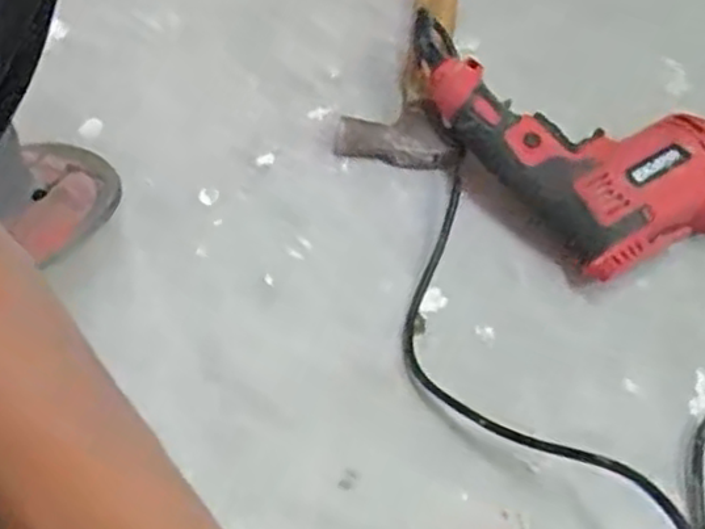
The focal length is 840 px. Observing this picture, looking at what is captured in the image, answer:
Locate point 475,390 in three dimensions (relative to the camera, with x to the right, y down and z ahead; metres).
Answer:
(0.084, 0.086, 0.583)

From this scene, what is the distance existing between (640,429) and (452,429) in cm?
12.3

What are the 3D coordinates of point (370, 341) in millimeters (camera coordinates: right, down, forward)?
(12, 54, 587)

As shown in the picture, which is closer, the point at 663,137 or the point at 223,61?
the point at 663,137

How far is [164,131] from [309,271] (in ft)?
0.558

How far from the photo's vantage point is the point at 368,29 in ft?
2.363

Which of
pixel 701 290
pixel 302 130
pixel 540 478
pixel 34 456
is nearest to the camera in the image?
pixel 34 456

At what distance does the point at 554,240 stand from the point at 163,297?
283 millimetres

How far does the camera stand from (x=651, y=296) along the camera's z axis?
23.64 inches

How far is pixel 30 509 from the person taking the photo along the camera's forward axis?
0.260m

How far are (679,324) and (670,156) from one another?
4.57 inches

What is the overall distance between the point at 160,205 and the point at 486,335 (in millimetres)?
261

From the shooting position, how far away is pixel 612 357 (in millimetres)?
585

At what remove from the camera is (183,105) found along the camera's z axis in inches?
26.63

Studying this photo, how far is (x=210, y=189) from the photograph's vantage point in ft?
2.105

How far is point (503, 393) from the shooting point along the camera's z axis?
1.905ft

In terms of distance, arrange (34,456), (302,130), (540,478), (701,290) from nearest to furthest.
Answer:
(34,456), (540,478), (701,290), (302,130)

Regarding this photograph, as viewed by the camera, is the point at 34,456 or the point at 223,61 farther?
the point at 223,61

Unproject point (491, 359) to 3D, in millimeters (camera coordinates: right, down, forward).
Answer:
(96, 65, 589)

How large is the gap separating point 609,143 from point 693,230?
3.36 inches

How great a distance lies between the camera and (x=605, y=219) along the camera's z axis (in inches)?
23.04

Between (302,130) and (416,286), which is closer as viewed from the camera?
(416,286)

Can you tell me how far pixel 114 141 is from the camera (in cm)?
66.3
